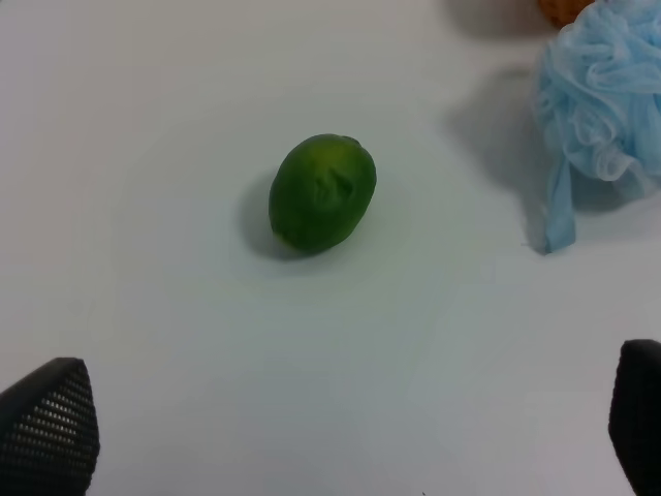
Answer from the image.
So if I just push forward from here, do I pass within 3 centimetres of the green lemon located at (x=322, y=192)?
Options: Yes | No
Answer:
Yes
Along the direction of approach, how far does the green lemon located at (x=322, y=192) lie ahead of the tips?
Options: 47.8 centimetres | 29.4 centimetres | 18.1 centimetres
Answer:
18.1 centimetres
